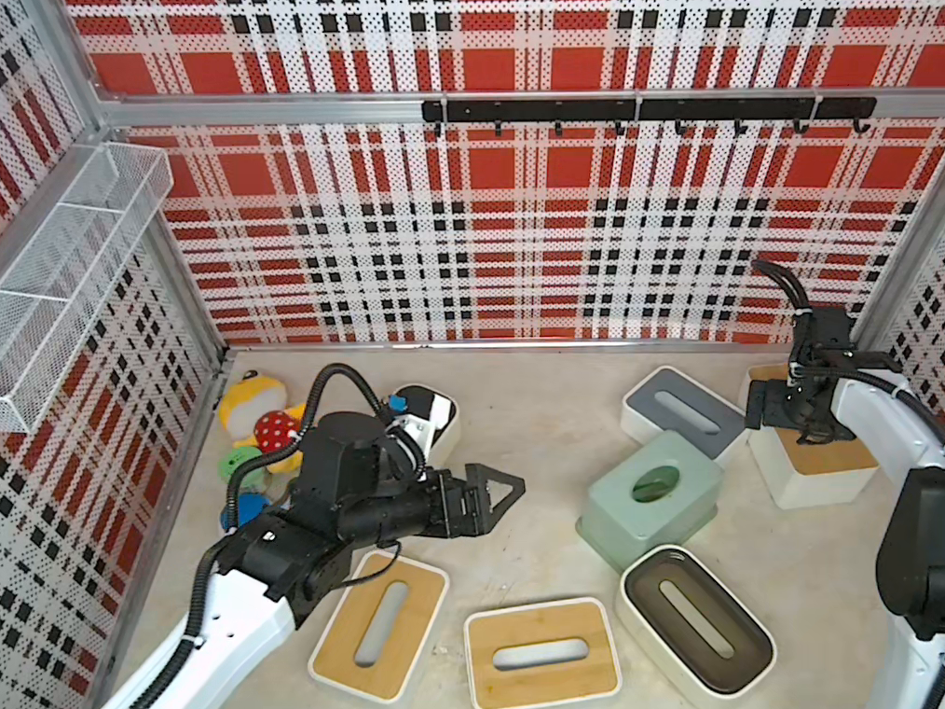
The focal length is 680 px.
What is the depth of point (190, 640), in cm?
47.1
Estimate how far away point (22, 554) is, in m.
0.789
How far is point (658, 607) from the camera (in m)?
0.859
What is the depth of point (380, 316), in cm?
125.0
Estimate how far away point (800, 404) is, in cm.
81.9
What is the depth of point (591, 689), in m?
0.797
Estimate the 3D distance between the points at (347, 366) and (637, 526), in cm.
46.0
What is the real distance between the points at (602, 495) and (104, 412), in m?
0.702
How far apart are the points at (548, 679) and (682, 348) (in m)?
0.709
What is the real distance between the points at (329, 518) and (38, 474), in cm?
48.8
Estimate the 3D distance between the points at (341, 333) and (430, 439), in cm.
68.4
